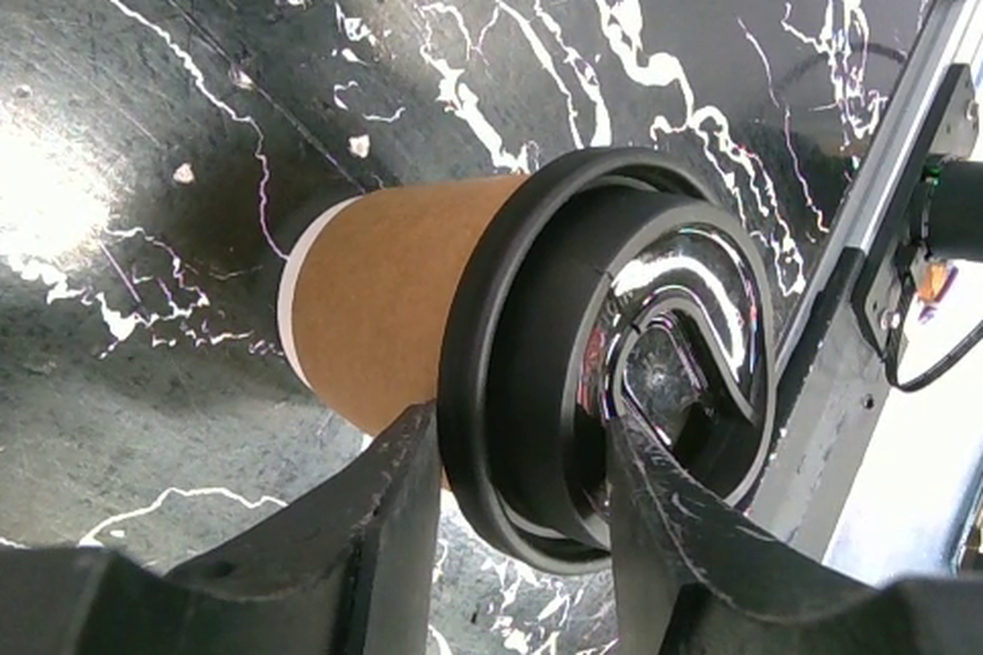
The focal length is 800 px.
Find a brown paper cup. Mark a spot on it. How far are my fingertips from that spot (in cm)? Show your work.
Where the fingertips would meet: at (527, 431), depth ≈ 14.9 cm
Brown paper cup: at (374, 270), depth ≈ 17.2 cm
Forward = object depth - fingertip depth = 17.2 - 14.9 = 2.3 cm
Right of the fingertips ≈ -3.3 cm
Down from the fingertips ≈ -3.2 cm
Distance = √(forward² + right² + down²) = √(2.3² + (-3.3)² + (-3.2)²) = 5.1 cm
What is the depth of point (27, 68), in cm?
15.8
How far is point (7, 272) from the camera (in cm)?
16.1
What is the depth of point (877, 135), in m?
0.465
